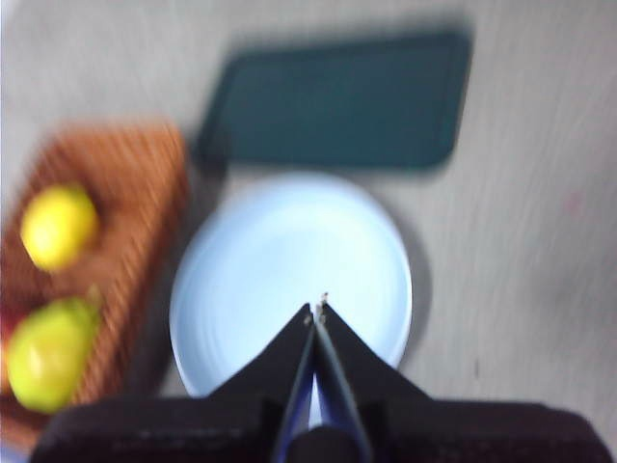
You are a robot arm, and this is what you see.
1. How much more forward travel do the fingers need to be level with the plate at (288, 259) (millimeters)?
240
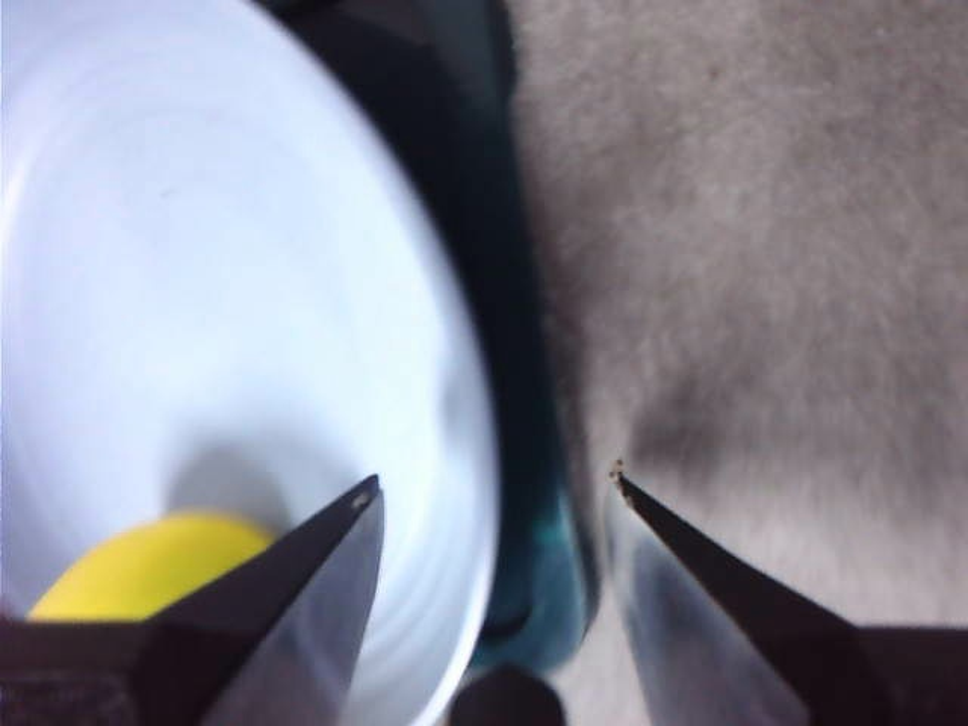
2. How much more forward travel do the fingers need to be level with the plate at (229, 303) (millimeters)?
66
